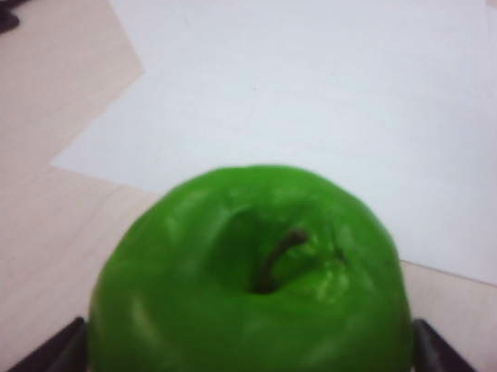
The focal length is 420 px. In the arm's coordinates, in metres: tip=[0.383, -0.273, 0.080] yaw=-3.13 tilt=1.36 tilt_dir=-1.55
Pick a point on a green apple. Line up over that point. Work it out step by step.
Green apple: at (251, 281)
Spot straight below the gripper: (249, 325)
Gap right in the picture: about 0.000 m
Gap up in the picture: about 0.007 m
Picture right, in the arm's axes = (cos(yaw), sin(yaw)) = (cos(-3.13), sin(-3.13)) = (-1.000, -0.012)
Picture up, in the arm's axes = (-sin(yaw), cos(yaw)) = (0.012, -1.000)
Move = gap right * picture right + gap up * picture up = 0.000 * (-1.000, -0.012) + 0.007 * (0.012, -1.000) = (0.000, -0.007) m
New position = tip + move = (0.383, -0.273) + (0.000, -0.007) = (0.383, -0.280) m
Distance to move = sqrt(0.000^2 + (-0.007)^2) = 0.007 m
Lined up to begin with (within 0.02 m)? 0.007 < 0.02, so yes
